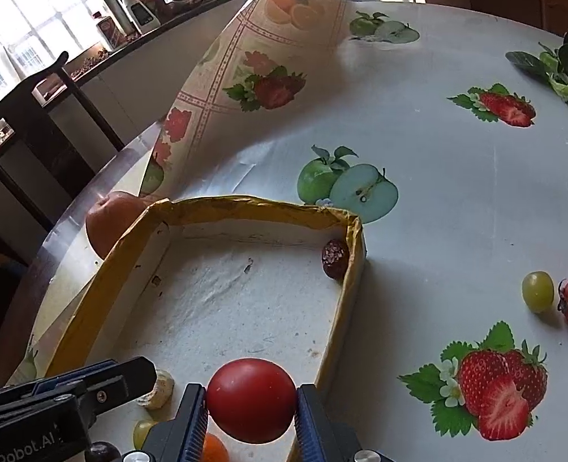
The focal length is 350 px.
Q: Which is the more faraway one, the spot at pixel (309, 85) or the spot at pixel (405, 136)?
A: spot at pixel (309, 85)
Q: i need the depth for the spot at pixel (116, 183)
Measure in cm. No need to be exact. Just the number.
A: 55
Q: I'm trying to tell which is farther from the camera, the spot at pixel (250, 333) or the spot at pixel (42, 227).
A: spot at pixel (42, 227)
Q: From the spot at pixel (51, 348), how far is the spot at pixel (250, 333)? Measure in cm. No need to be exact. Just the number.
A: 20
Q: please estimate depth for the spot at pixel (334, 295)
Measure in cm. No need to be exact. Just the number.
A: 23
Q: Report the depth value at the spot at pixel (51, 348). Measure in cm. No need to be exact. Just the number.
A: 26
